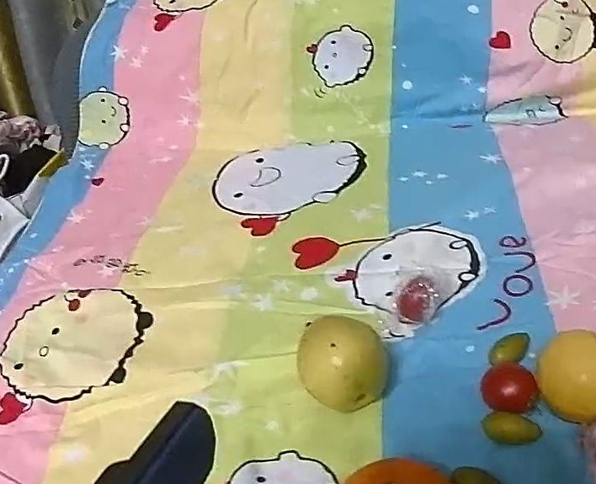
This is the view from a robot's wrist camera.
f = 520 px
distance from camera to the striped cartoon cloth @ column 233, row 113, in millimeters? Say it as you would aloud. Six hundred forty-eight millimetres.
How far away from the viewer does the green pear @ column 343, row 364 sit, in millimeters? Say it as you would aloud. Two hundred ninety millimetres.
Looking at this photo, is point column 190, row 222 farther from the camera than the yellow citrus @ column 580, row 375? Yep.
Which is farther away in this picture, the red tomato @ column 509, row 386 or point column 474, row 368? Point column 474, row 368.
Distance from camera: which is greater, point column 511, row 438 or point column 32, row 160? Point column 32, row 160.
